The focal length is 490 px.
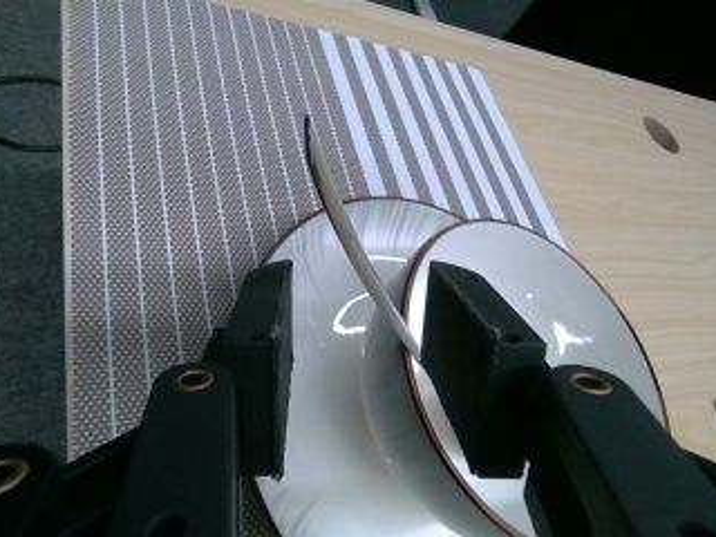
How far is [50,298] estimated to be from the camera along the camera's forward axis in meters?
0.748

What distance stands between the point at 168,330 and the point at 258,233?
0.211 ft

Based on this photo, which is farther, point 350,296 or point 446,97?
point 446,97

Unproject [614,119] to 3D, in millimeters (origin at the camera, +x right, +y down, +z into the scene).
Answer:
(247, -145, 491)

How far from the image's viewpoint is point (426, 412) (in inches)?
4.71

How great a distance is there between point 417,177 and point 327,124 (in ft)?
0.210

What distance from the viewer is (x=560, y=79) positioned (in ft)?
1.569

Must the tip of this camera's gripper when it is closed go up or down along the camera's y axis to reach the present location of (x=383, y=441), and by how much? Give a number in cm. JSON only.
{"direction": "down", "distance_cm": 4.6}

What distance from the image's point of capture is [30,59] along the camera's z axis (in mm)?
940

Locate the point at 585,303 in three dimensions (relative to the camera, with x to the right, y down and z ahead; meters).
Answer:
(0.092, 0.014, 0.205)

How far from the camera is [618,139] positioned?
472mm

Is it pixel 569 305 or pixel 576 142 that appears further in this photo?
pixel 576 142

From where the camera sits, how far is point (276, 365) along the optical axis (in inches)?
2.96

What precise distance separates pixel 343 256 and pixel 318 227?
2.1cm

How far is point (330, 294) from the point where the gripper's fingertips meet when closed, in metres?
0.104

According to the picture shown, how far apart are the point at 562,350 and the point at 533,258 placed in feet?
0.135

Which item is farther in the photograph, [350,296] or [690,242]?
[690,242]

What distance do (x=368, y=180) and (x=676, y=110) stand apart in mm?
486

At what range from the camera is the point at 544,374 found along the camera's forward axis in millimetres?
74

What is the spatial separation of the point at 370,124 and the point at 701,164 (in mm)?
422

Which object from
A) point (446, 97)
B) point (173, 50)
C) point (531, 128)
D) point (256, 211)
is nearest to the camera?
point (256, 211)

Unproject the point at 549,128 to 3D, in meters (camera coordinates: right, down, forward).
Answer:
(0.158, -0.116, 0.417)

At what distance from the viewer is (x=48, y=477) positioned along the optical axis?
0.166ft

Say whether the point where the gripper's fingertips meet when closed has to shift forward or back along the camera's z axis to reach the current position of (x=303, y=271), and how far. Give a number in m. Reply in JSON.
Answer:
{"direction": "forward", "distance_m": 0.094}

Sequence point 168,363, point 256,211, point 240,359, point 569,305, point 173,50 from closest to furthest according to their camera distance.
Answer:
point 240,359, point 168,363, point 569,305, point 256,211, point 173,50

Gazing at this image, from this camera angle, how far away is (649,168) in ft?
1.555

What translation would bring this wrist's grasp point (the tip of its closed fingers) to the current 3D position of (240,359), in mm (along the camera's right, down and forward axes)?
(-18, 6, -42)
